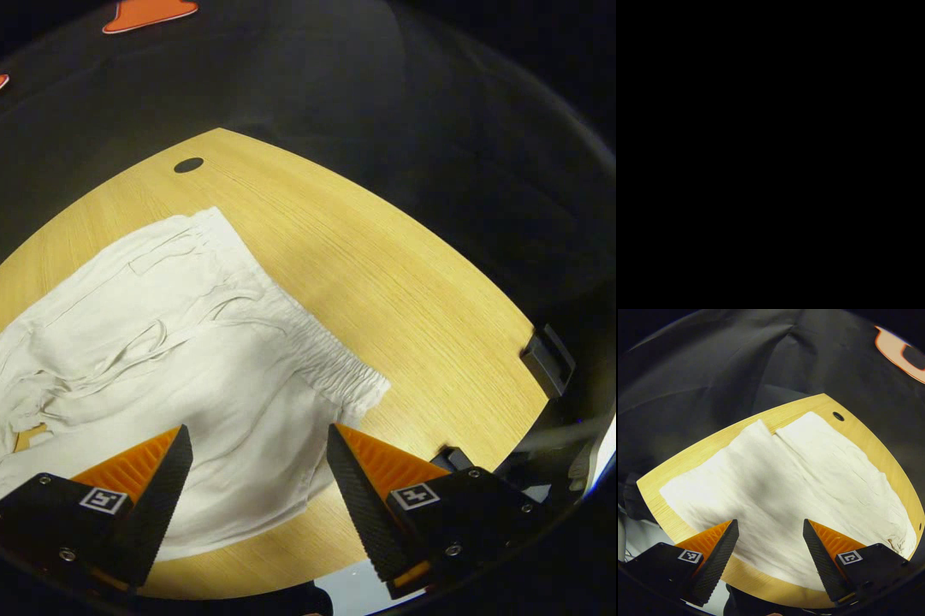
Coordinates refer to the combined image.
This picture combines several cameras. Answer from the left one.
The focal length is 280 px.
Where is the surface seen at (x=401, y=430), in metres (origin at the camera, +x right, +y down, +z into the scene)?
(0.080, 0.107, 0.191)

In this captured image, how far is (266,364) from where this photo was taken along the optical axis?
20.4cm

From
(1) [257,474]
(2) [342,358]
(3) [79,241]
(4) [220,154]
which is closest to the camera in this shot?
(1) [257,474]

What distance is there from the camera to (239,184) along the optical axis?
338mm

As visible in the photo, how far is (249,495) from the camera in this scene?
0.15m

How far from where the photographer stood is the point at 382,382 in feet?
0.68

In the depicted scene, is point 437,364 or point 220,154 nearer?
point 437,364

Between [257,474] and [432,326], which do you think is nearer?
[257,474]

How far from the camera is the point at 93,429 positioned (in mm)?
160

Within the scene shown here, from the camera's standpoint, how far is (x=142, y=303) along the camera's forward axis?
230 millimetres

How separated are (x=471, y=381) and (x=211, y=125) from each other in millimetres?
684

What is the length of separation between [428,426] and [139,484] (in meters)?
0.21

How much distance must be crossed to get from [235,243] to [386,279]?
6.18 inches

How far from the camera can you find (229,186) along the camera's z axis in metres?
0.34

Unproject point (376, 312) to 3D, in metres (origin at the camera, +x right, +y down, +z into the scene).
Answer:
(0.063, 0.005, 0.243)

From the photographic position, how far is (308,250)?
0.28 m

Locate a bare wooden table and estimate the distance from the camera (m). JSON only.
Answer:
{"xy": [386, 281], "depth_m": 0.260}

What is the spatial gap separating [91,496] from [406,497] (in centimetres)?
10.6
